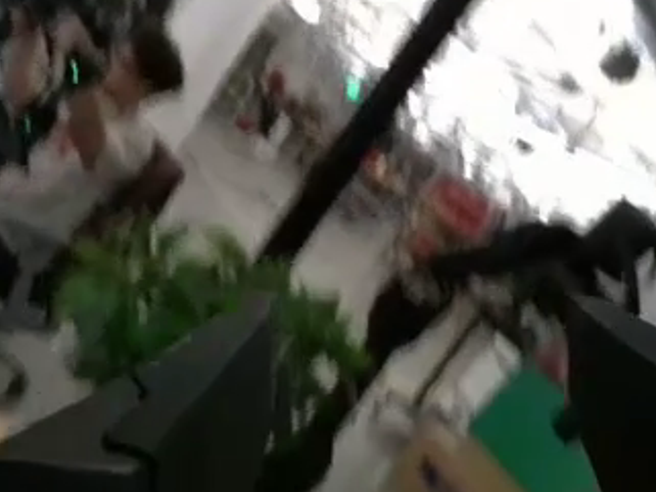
If you measured from the camera, would point <597, 374> or point <618, 133> be closer? -> Point <597, 374>
From where this photo was taken, how far away is point <215, 399>? -> 7.6 cm
What's the as-the-crow-flies distance from point <215, 399> to point <618, 133>? -> 396.9 cm
Is point <133, 435> less than 15 cm out from the lens? -> Yep
i need the depth for point <203, 399> -> 7.2 cm
How far away from the viewer does point <501, 60> sit? -> 384.9 cm
I'd like to know the distance between point <133, 435> and point <501, 60>. -> 409.1 cm
what is distance of point <597, 411> to the camera -> 9.0 cm
